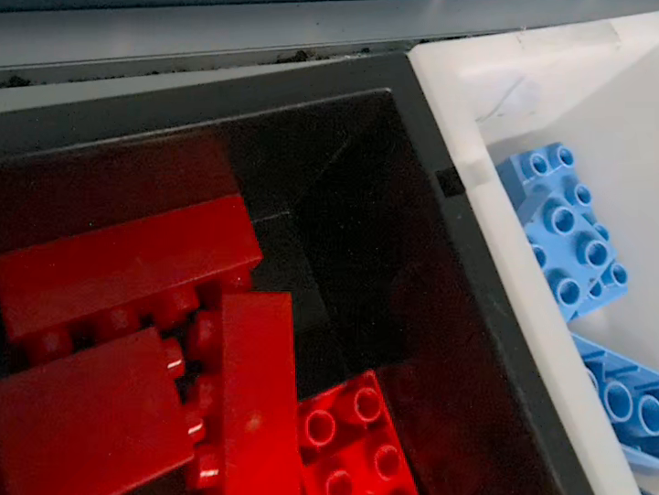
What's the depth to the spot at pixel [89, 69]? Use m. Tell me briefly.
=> I'd say 0.230 metres.
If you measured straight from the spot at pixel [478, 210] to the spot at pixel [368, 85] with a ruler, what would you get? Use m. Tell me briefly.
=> Looks like 0.039 metres.
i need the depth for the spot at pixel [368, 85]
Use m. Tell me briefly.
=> The depth is 0.146 metres.
